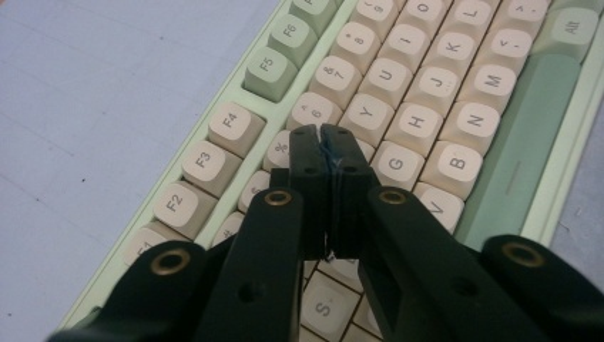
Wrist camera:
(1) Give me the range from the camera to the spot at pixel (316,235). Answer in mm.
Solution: 86 mm.
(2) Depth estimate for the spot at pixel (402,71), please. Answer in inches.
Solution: 4.9 in.
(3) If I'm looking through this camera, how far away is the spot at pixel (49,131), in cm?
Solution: 18.8 cm.
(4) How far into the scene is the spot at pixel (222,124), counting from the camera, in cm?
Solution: 12.2 cm.
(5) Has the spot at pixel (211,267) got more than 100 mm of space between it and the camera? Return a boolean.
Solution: False
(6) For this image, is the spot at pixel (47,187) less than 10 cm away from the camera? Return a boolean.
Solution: False
